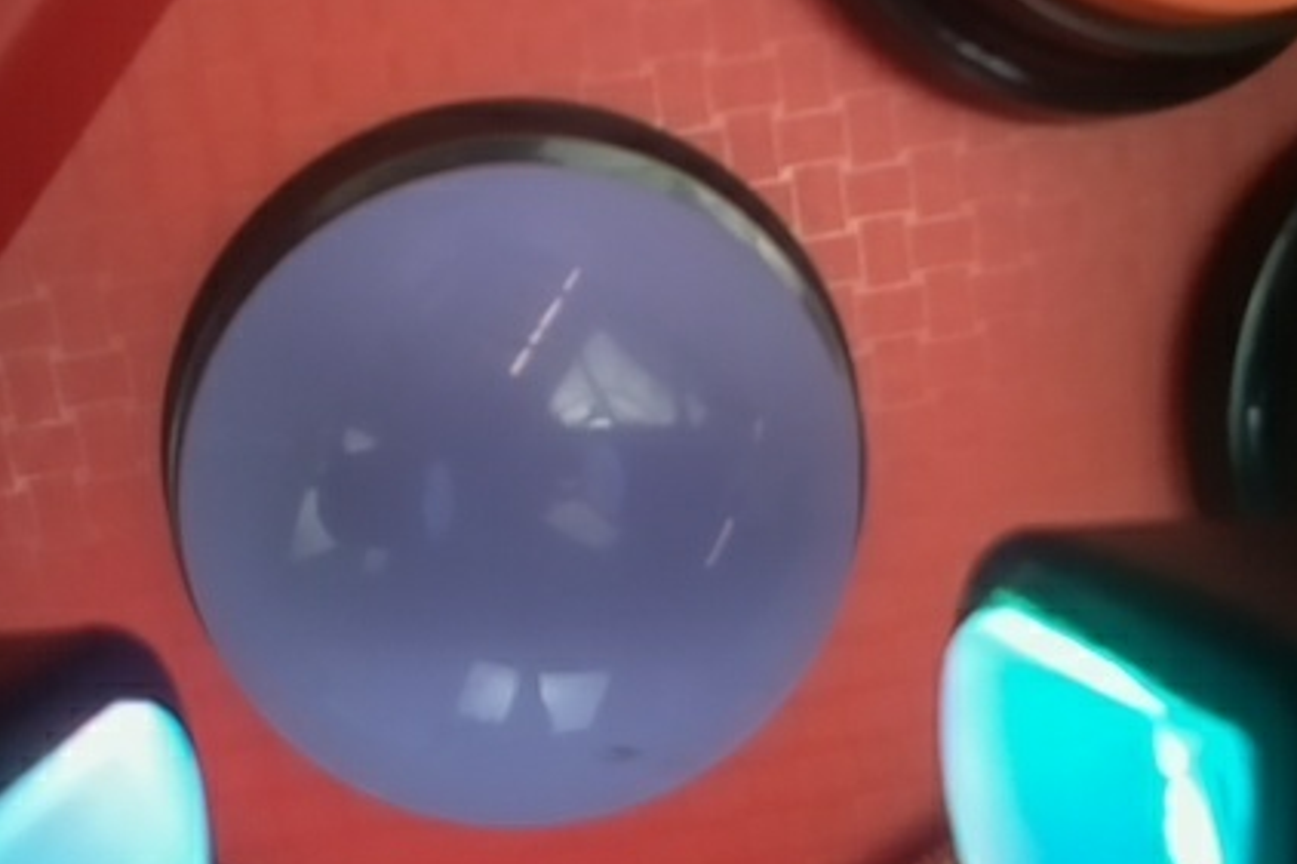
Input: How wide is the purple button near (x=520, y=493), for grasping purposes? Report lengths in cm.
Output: 7.0
